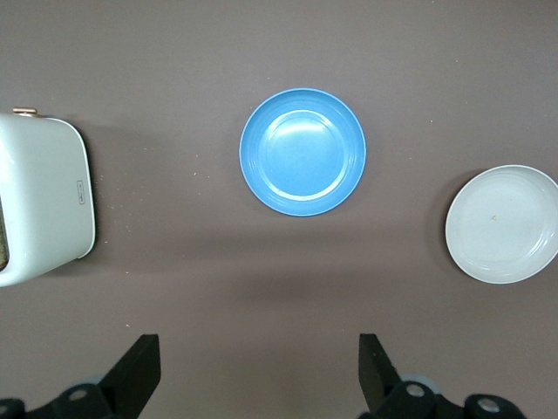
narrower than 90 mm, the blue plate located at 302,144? No
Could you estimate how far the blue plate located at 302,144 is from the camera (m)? Maybe 0.545 m.
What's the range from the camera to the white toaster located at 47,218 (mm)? About 451 mm from the camera.
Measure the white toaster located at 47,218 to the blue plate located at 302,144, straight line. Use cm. The distance is about 38.1 cm.
